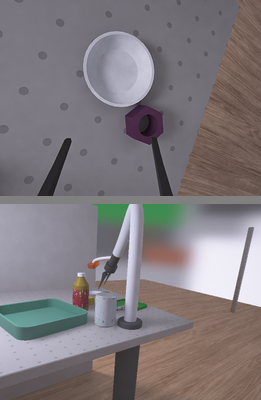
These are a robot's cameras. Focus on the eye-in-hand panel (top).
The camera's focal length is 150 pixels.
The scene depth at the nut located at (152, 127) is 18.1 centimetres.
In this photo, of the spot at (149, 83) and the spot at (172, 156), the one closer to the camera is the spot at (149, 83).
Of the pair the spot at (257, 33) and the spot at (92, 33), the one farther out is the spot at (257, 33).
Of the spot at (173, 194) and the bowl located at (118, 69), the camera is farther from the spot at (173, 194).
